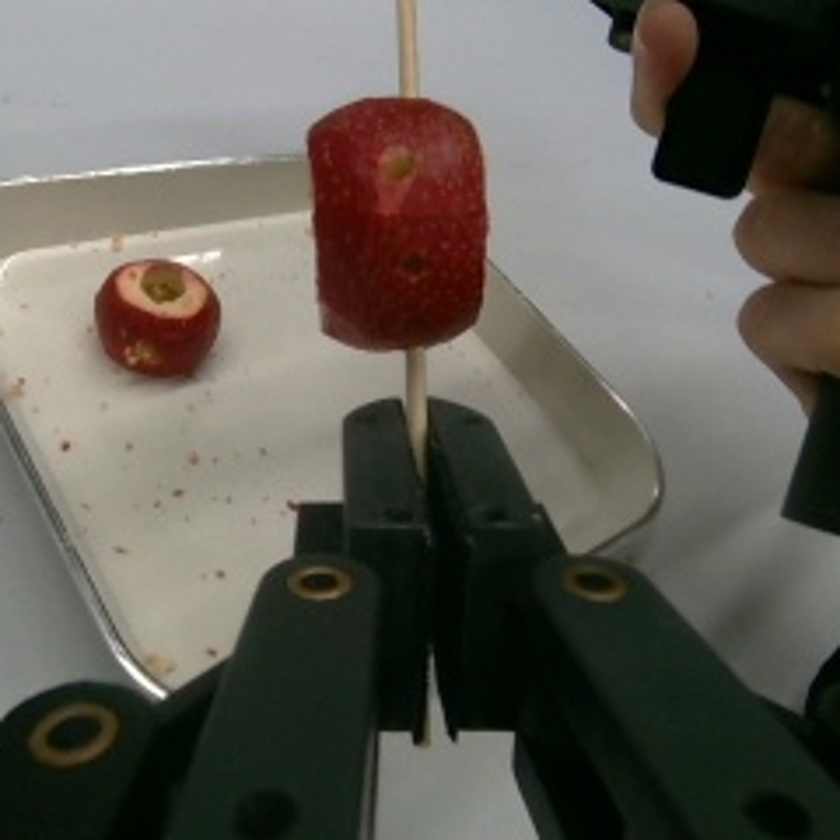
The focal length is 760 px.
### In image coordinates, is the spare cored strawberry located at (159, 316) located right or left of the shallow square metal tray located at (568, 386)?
left

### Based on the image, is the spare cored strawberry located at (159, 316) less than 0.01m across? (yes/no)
no

